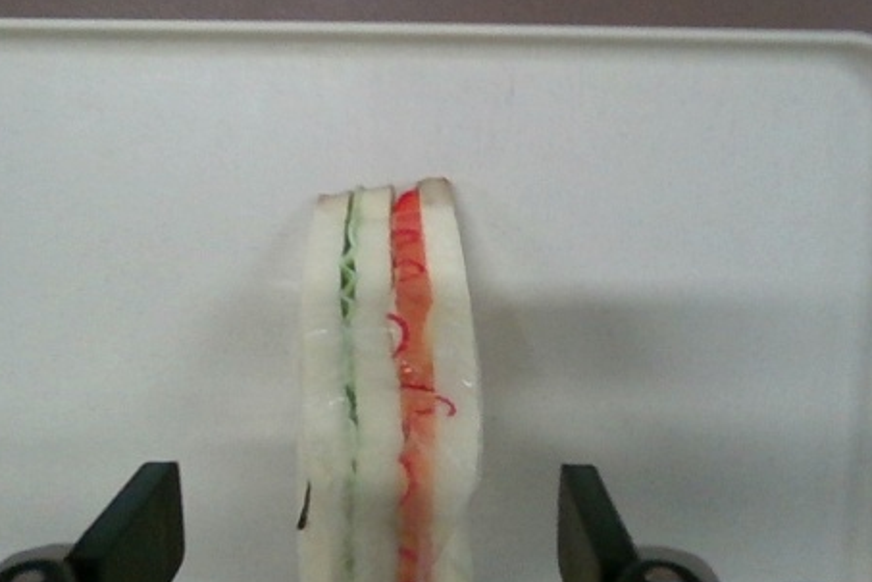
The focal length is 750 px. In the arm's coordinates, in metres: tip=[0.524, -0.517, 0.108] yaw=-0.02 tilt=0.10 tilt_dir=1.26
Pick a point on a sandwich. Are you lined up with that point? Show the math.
Sandwich: at (387, 409)
Where the gripper would land: (380, 437)
Offset right in the picture ≈ 0.002 m
Offset up in the picture ≈ 0.006 m
Picture right, in the arm's axes = (cos(yaw), sin(yaw)) = (cos(-0.02), sin(-0.02)) = (1.000, -0.020)
Picture up, in the arm's axes = (-sin(yaw), cos(yaw)) = (0.020, 1.000)
Move = offset right × picture right + offset up × picture up = 0.002 × (1.000, -0.020) + 0.006 × (0.020, 1.000) = (0.002, 0.006) m
Goal = tip + move = (0.524, -0.517) + (0.002, 0.006) = (0.526, -0.511) m
Length of the move = √(0.002² + 0.006²) = 0.006 m
Lined up (within 0.02 m)? 0.006 < 0.02, so yes
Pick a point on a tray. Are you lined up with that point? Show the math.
Tray: at (43, 216)
Where the gripper would land: (380, 437)
Offset right in the picture ≈ -0.118 m
Offset up in the picture ≈ 0.057 m
Picture right, in the arm's axes = (cos(yaw), sin(yaw)) = (cos(-0.02), sin(-0.02)) = (1.000, -0.020)
Picture up, in the arm's axes = (-sin(yaw), cos(yaw)) = (0.020, 1.000)
Move = offset right × picture right + offset up × picture up = -0.118 × (1.000, -0.020) + 0.057 × (0.020, 1.000) = (-0.117, 0.059) m
Goal = tip + move = (0.524, -0.517) + (-0.117, 0.059) = (0.407, -0.458) m
Length of the move = √((-0.117)² + 0.059²) = 0.131 m
Lined up (within 0.02 m)? 0.131 ≥ 0.02, so no
